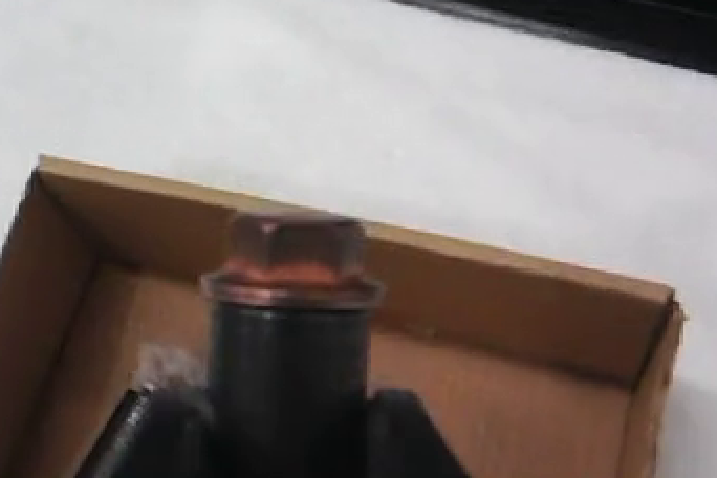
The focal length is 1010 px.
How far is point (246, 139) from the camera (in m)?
0.31
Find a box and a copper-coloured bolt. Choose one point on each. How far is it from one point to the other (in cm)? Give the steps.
Box: at (537, 361), depth ≈ 25.9 cm
Copper-coloured bolt: at (292, 258), depth ≈ 10.6 cm
Offset across the image ≈ 7.4 cm
Depth offset = 25.9 − 10.6 = 15.3 cm
Distance = √(offset across the image² + depth offset²) = √(7.4² + 15.3²) = 17.0 cm
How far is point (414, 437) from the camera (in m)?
0.10
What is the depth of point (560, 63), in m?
0.30
